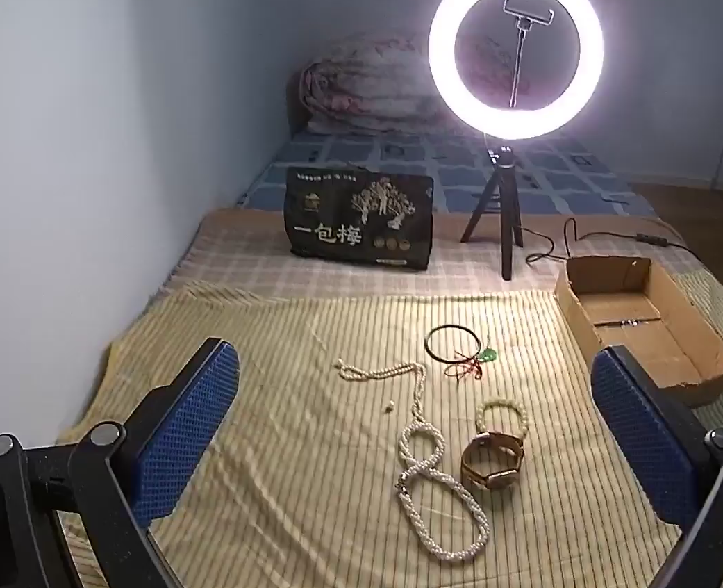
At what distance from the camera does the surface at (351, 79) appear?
Approx. 1.21 m
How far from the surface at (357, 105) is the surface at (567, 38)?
Approx. 0.89 m
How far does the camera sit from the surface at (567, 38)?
Approx. 0.47 m
